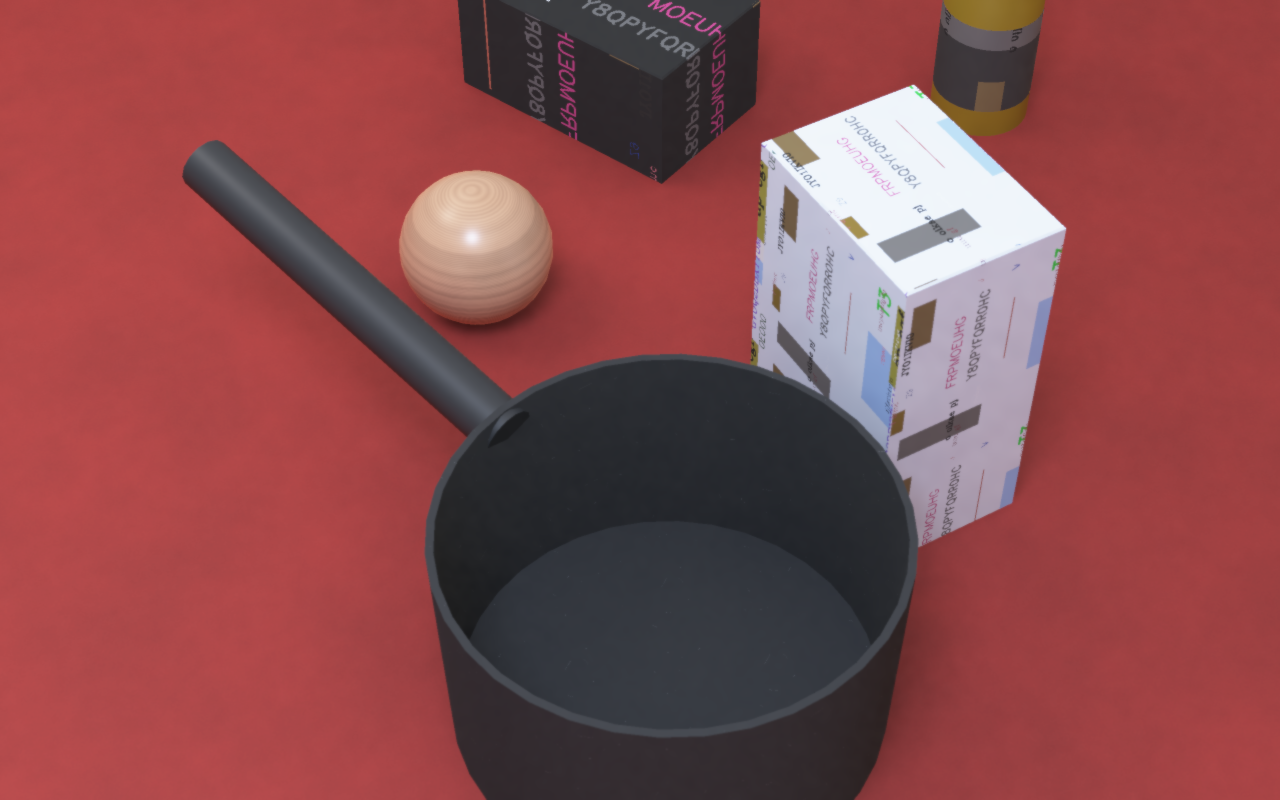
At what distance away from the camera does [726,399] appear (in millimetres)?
784

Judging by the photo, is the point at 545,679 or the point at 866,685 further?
the point at 545,679

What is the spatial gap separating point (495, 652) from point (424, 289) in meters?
0.175

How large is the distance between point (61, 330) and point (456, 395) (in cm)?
24.8

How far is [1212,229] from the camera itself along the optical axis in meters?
0.961

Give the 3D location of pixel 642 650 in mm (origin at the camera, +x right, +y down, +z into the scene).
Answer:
(1, 96, 794)

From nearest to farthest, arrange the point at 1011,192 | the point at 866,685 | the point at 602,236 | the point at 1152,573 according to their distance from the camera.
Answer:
the point at 866,685
the point at 1011,192
the point at 1152,573
the point at 602,236

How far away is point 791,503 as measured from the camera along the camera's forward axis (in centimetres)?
80.6

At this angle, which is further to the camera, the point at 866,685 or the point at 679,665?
the point at 679,665

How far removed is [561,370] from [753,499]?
12.6 cm

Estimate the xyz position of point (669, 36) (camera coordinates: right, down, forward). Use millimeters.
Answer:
(14, -167, 958)

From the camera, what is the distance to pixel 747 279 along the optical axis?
3.081ft

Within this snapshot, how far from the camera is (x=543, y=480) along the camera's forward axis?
0.797 meters

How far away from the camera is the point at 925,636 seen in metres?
0.803

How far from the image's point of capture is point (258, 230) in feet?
2.612

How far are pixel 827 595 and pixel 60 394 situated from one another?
34.1cm

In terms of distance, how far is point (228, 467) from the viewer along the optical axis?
34.00 inches

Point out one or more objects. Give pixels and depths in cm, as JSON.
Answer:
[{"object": "pot", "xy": [635, 555], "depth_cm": 82.6}, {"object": "box", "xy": [619, 70], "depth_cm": 95.2}]
